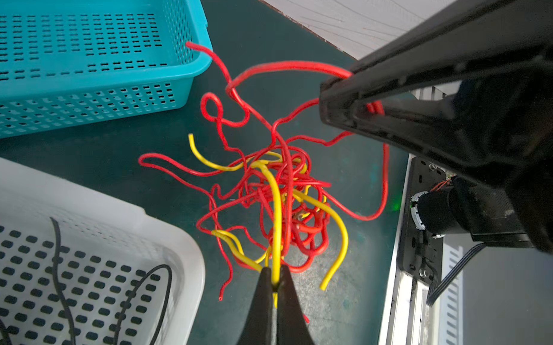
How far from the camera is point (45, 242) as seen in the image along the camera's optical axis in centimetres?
20.4

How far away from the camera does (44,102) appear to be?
184 millimetres

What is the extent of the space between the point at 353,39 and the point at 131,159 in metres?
0.498

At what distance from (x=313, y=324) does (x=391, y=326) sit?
0.115 metres

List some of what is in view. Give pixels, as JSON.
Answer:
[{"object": "yellow cable", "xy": [277, 210]}, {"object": "red cable", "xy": [284, 66]}]

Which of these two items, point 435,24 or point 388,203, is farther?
point 388,203

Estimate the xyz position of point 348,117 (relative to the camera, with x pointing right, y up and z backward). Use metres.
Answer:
(0.035, 0.025, -0.099)

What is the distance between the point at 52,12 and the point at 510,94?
1.637 ft

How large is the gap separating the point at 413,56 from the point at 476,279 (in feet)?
1.441

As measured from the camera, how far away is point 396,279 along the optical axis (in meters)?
0.307

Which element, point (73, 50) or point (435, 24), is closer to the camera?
point (435, 24)

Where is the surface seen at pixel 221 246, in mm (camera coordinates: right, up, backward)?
(-69, -86, -252)

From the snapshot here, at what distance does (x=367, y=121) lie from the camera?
9.5 cm

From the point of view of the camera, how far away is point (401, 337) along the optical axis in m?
0.283

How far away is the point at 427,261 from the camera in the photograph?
0.311 meters

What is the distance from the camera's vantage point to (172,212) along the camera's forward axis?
250 mm

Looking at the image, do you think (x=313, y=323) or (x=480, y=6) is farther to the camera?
(x=313, y=323)

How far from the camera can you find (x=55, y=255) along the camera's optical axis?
192mm
